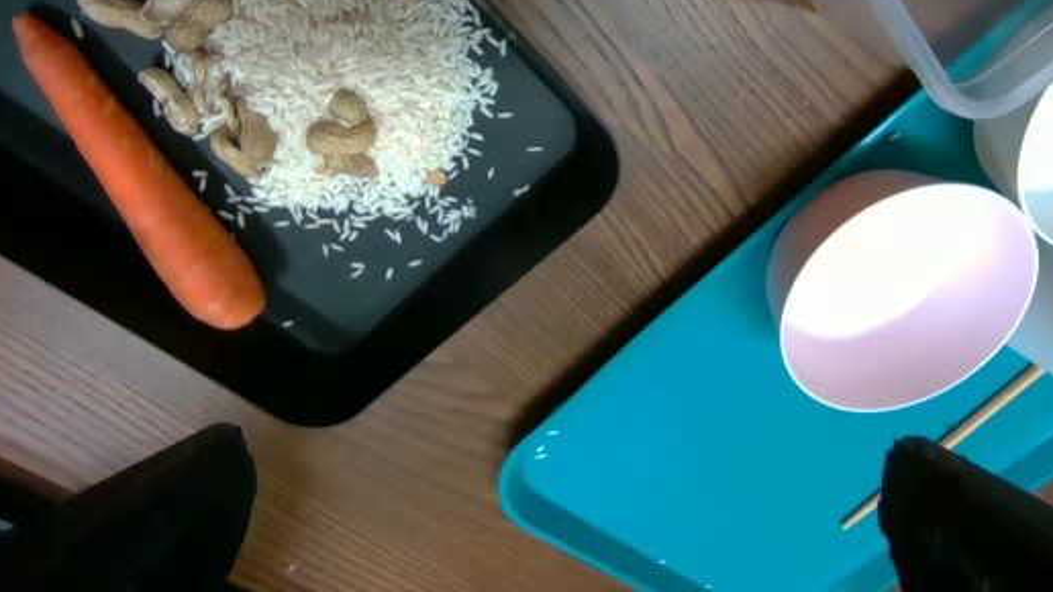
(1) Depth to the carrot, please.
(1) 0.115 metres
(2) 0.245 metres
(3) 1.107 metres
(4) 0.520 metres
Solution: (2)
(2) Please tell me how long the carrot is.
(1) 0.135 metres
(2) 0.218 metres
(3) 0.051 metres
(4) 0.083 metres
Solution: (1)
